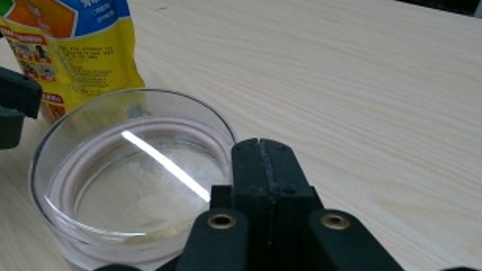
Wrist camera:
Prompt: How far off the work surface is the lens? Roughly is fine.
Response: 20 centimeters

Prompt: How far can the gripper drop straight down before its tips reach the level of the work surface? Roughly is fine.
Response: 11 centimeters

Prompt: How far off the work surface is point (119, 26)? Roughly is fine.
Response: 11 centimeters

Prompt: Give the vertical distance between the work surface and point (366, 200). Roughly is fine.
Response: 0 centimeters

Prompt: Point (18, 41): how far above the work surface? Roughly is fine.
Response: 9 centimeters

